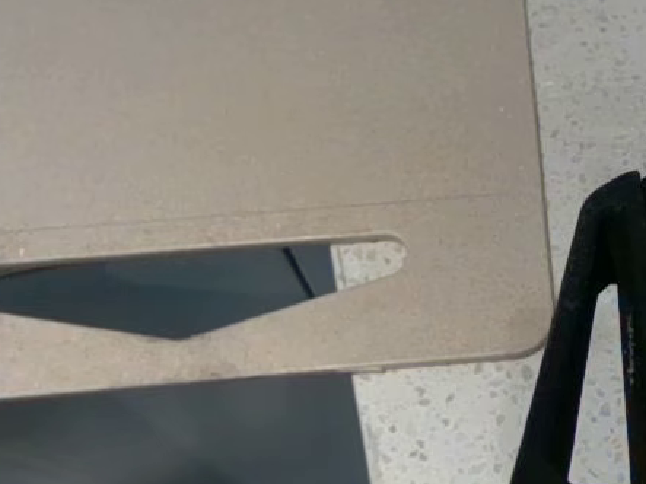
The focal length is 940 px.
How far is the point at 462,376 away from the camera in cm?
31.5

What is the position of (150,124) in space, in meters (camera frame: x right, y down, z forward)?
(-0.062, -0.044, 0.383)

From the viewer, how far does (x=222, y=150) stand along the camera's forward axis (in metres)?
0.372

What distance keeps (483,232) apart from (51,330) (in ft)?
0.489

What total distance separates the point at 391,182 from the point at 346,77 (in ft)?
0.171

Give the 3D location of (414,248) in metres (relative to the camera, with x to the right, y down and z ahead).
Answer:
(0.033, 0.002, 0.336)

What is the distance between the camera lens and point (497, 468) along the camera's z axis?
11.69 inches

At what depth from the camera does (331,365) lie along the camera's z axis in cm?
32.1

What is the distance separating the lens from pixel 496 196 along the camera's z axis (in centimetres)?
33.9

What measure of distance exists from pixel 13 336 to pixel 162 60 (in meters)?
0.119

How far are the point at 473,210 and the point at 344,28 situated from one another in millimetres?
100

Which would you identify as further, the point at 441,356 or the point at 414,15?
the point at 414,15

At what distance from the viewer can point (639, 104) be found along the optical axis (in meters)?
0.348

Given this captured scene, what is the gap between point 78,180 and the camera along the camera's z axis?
37.8cm

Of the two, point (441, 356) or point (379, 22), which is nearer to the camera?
point (441, 356)

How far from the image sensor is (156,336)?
0.358m

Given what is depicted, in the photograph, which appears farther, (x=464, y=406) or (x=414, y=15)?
(x=414, y=15)

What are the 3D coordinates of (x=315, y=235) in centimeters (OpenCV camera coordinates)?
(-0.1, -0.2, 34.7)

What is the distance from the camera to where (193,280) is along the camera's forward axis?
36.1cm

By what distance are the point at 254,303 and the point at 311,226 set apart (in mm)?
35

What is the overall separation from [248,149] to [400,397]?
0.113 meters
